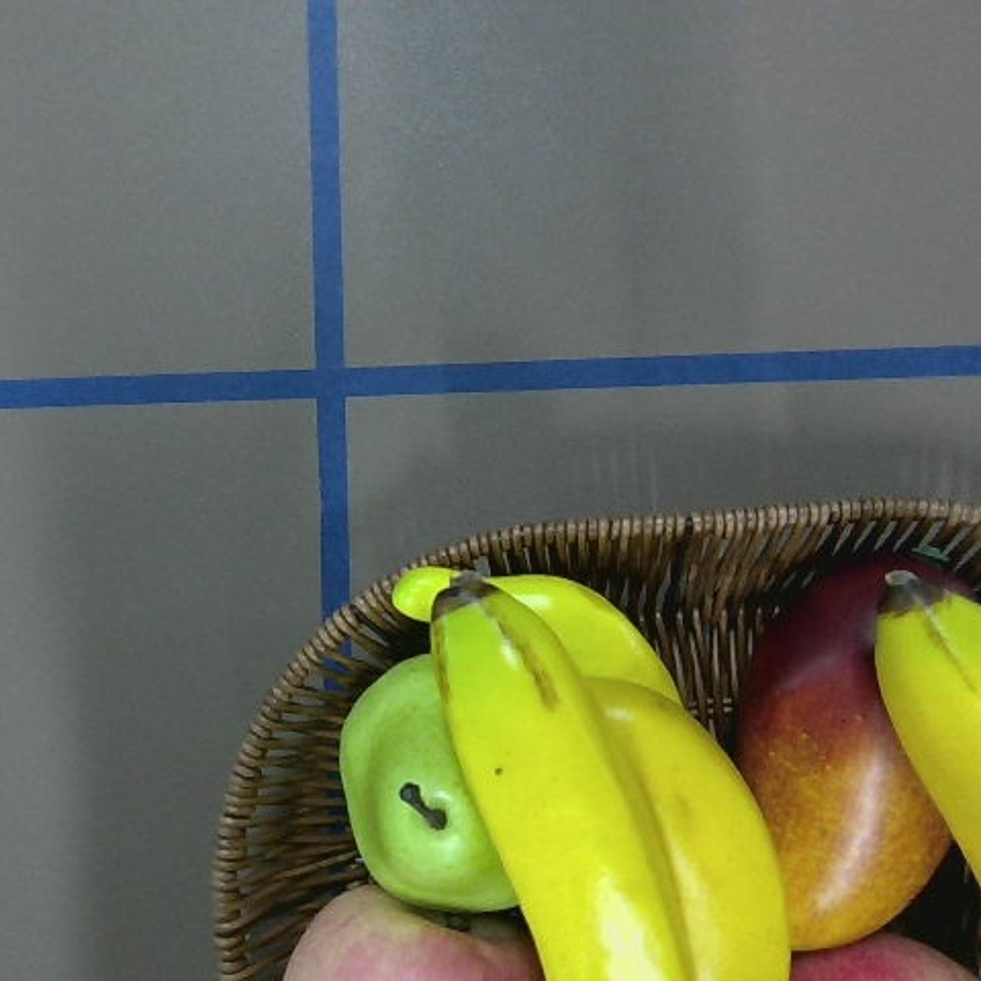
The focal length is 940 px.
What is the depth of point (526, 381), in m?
0.32
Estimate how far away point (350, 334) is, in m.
0.33
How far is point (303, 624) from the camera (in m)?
0.33
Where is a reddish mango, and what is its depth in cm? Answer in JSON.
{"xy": [834, 757], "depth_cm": 25.7}
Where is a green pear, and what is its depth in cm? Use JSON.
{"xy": [419, 787], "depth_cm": 23.2}
